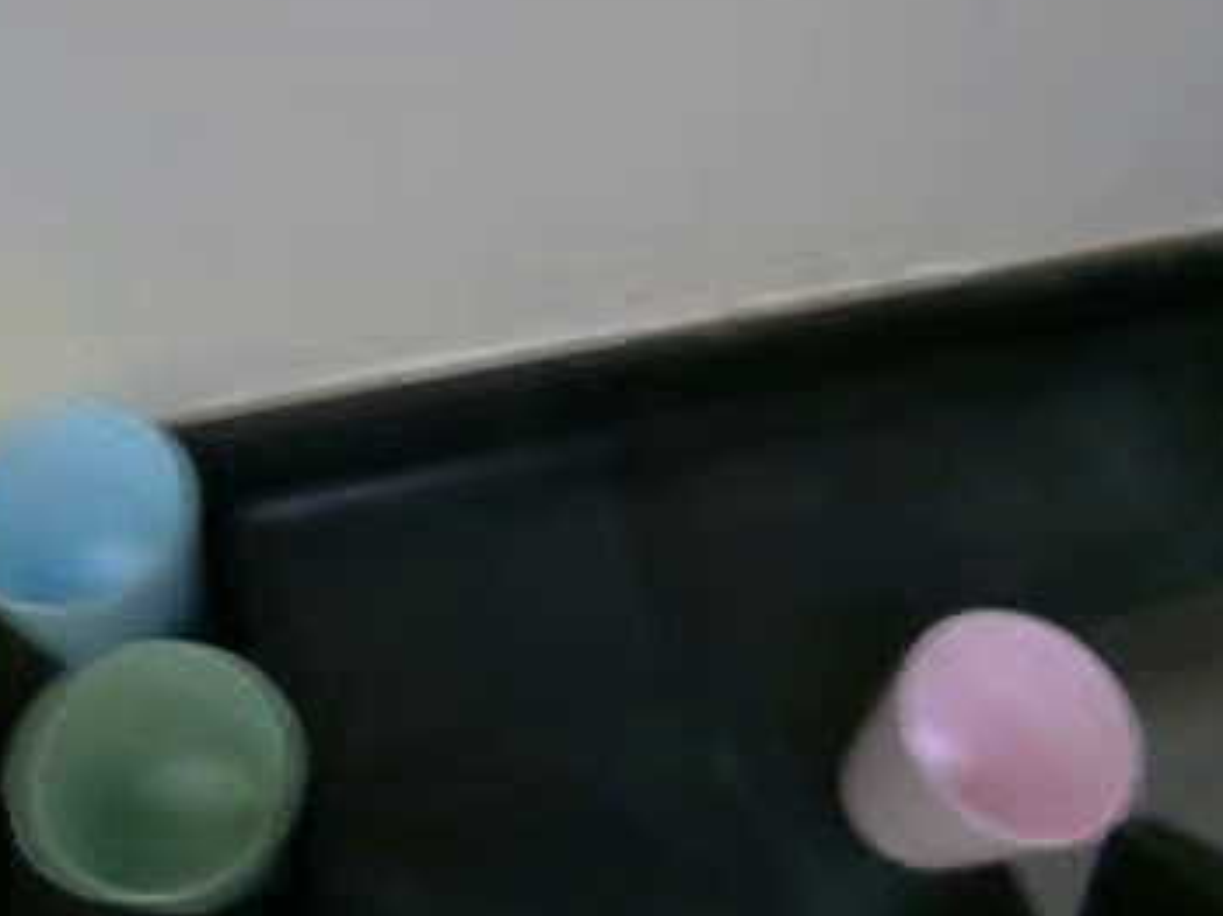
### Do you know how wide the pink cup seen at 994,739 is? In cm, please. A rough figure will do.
9

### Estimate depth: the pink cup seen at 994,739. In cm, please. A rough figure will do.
39

